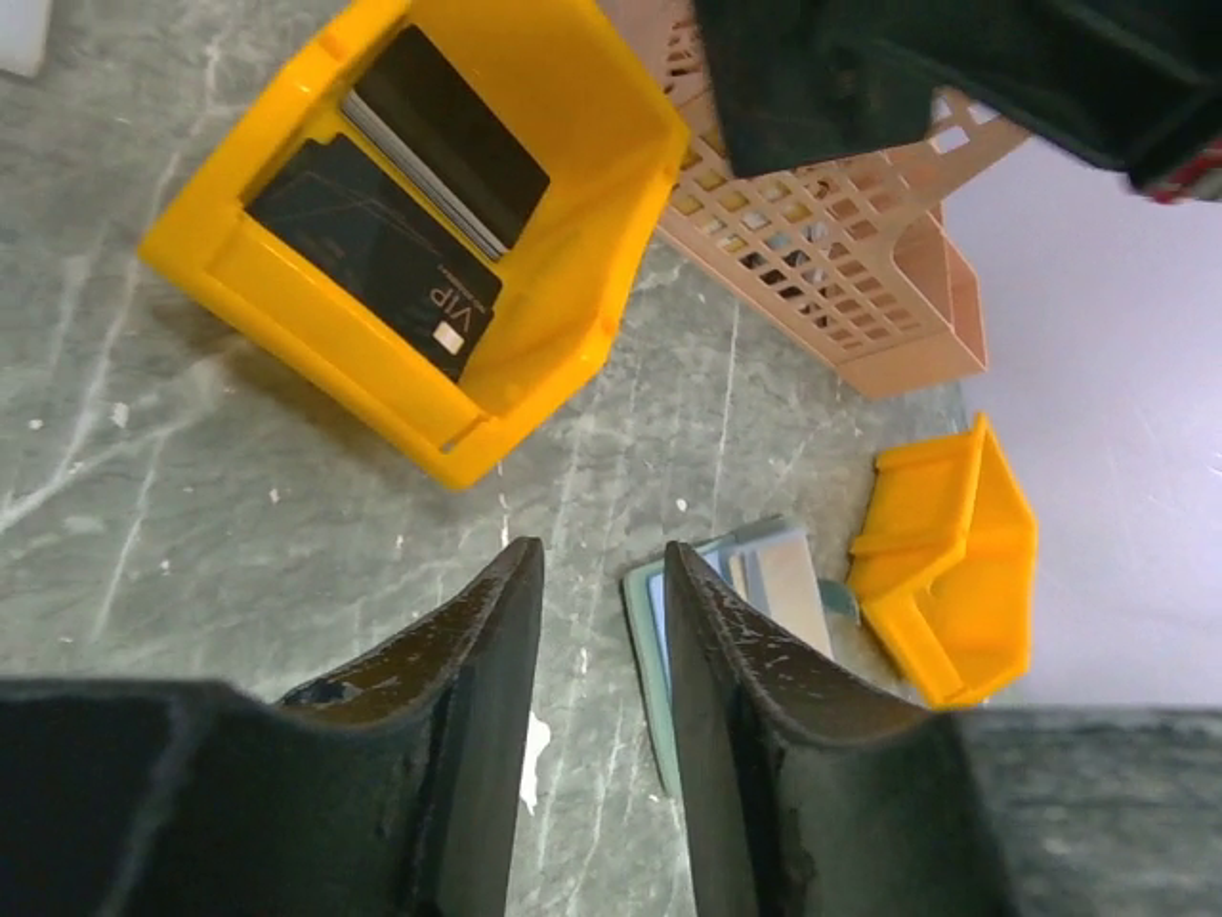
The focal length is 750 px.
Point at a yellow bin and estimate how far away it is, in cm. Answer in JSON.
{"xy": [944, 549], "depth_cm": 45.5}
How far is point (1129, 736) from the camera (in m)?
0.033
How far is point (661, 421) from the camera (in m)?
0.392
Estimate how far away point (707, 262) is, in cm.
44.5
